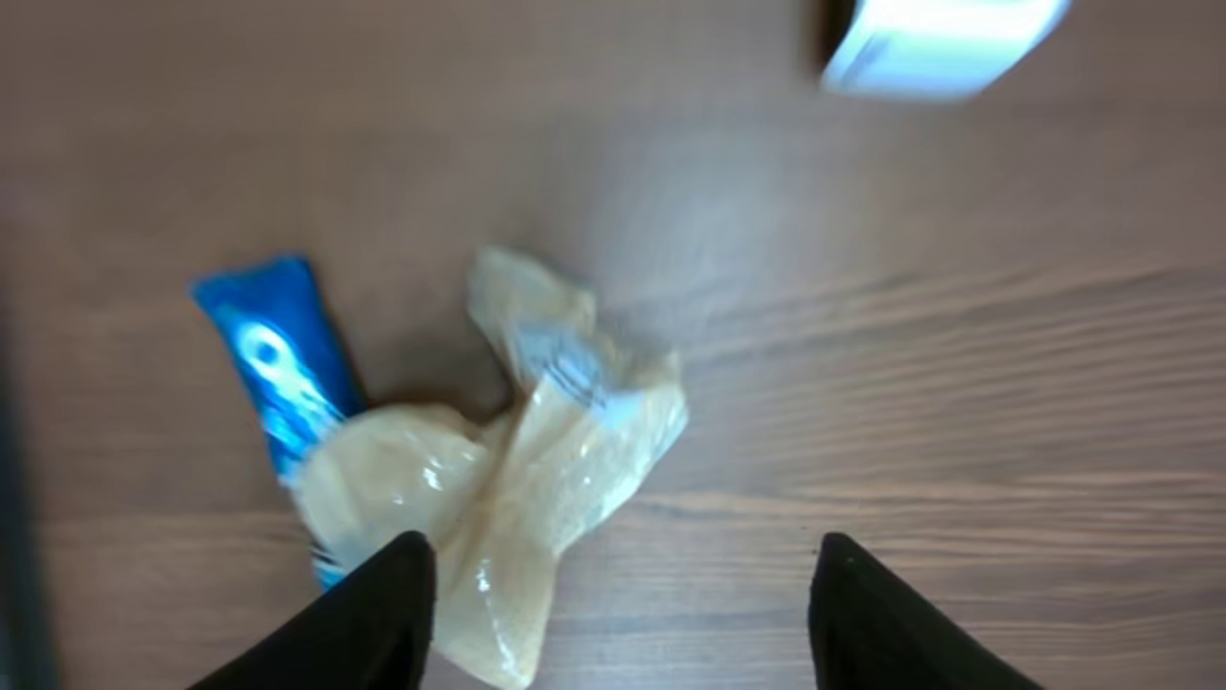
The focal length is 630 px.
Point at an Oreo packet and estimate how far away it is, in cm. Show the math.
Position in the image: (261, 303)
Endpoints: (246, 270), (323, 437)
Apparent span = √((323 - 246)² + (437 - 270)²) = 184 px
Real span ≈ 9.5 cm
Depth = focal length · real span / apparent span = 630 · 9.5 / 184 = 32.5 cm
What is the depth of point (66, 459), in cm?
33.9
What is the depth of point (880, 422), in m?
0.361
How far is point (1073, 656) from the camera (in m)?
0.377
